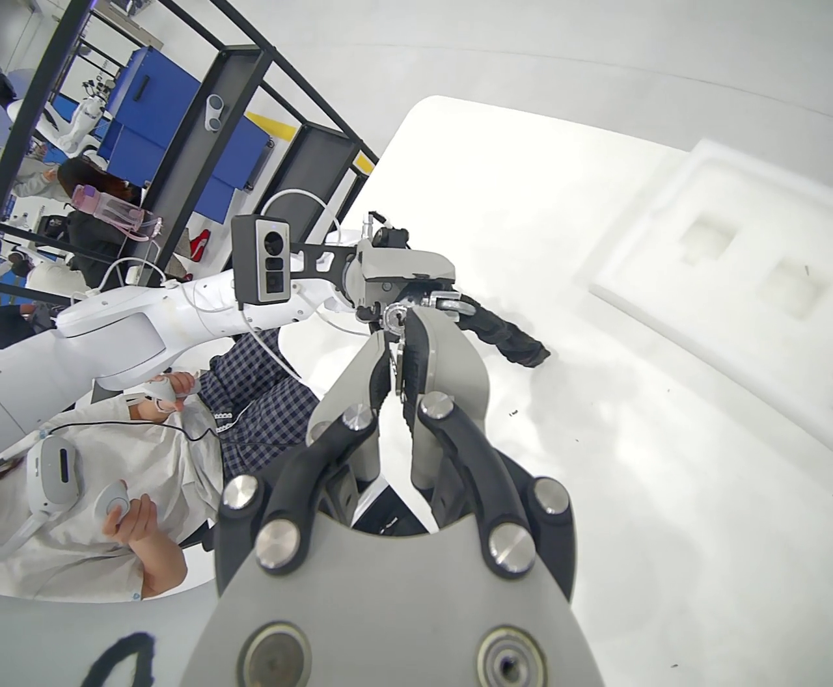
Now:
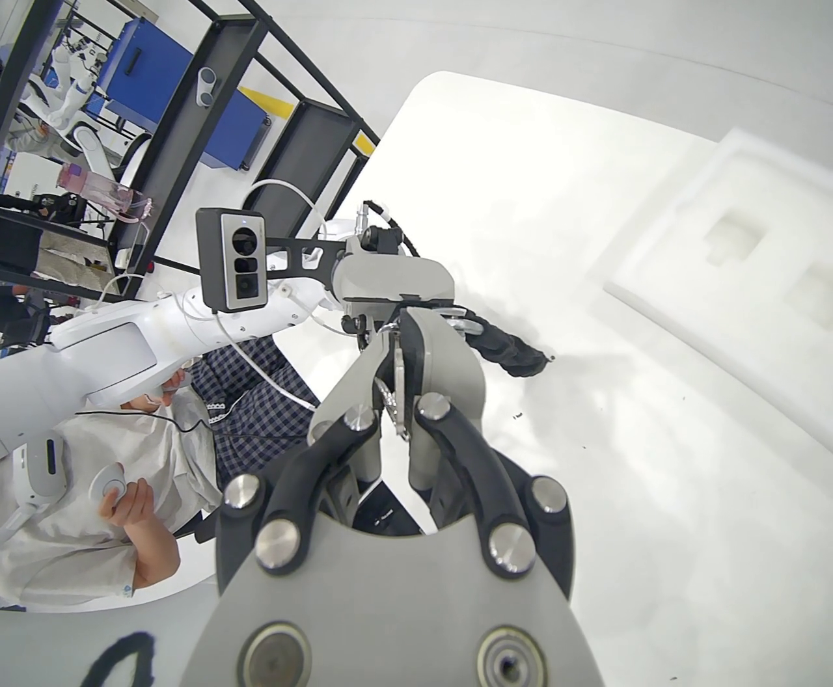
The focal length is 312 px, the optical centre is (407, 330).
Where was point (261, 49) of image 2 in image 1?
[266, 77]
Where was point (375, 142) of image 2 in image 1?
[374, 161]
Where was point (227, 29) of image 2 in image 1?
[233, 58]
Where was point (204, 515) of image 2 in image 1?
[211, 524]
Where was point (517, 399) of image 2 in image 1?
[512, 397]
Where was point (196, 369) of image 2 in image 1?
[204, 380]
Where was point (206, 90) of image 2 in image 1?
[214, 115]
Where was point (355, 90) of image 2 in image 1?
[354, 114]
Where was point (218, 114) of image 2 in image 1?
[226, 138]
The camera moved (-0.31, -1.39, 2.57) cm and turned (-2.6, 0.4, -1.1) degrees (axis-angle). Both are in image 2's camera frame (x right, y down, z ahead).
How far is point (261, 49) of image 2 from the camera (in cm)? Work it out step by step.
Match in image 1: (266, 77)
Lens distortion: too large to triangulate
Depth ≈ 222.6 cm
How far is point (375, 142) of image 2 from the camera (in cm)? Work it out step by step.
Match in image 1: (374, 161)
Lens distortion: small
Without the rotation = (374, 161) rotated by (2.6, -0.4, 1.1) degrees = (374, 141)
Parallax in x = 374 − 375 = -1 px, too small to triangulate
Depth ≈ 101.9 cm
